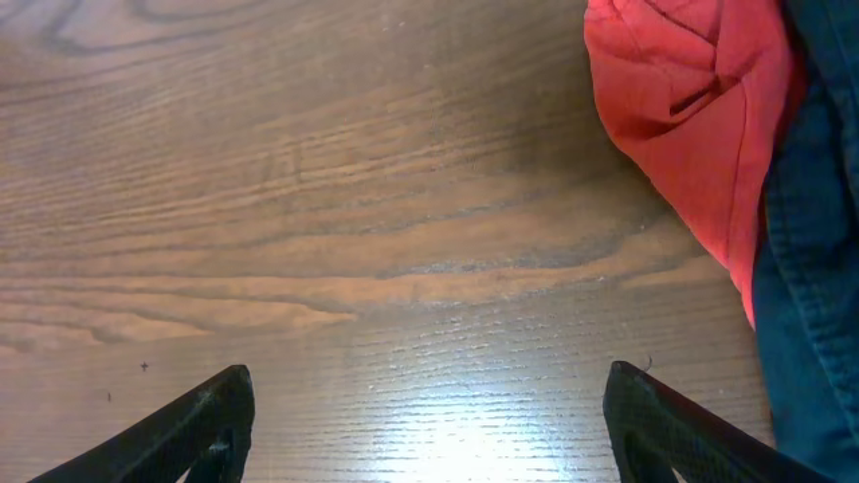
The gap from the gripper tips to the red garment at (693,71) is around 18.7 cm.
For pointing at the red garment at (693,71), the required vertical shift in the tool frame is up.
